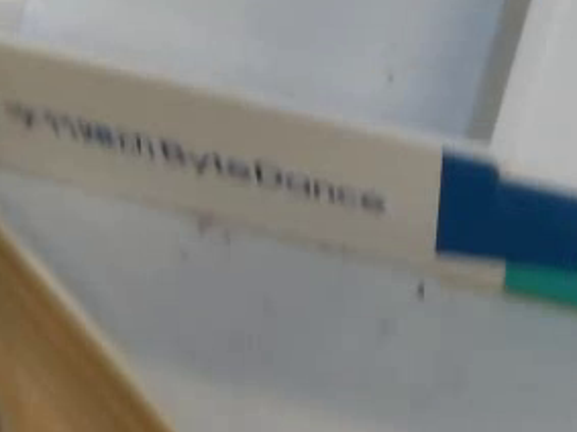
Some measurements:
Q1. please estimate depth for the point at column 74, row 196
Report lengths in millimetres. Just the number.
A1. 440

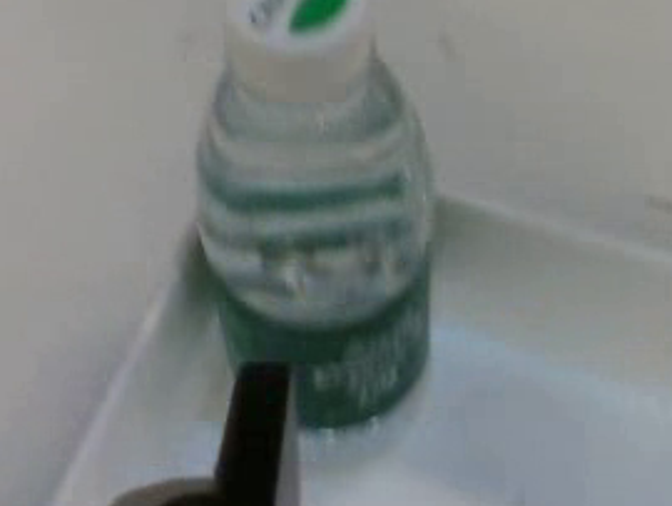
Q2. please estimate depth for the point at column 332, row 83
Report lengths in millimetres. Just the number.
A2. 333

